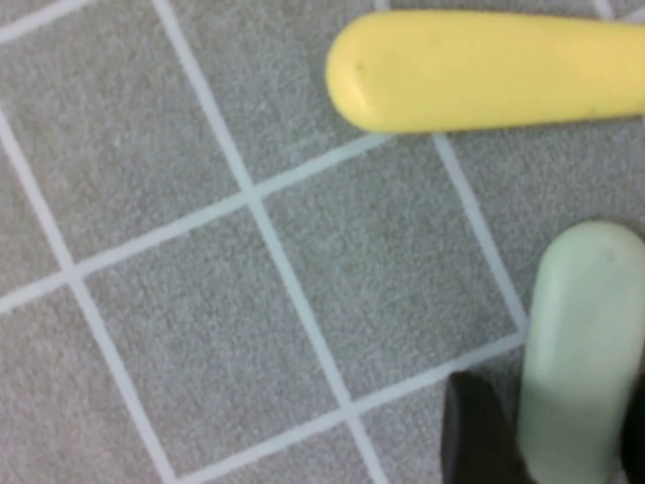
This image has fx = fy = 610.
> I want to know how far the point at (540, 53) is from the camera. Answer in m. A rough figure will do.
0.11 m
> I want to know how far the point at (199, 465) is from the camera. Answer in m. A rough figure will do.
0.12 m
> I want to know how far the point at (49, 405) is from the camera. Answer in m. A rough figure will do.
0.12 m
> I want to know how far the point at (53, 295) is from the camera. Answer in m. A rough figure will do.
0.12 m
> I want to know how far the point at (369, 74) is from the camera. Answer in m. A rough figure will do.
0.11 m
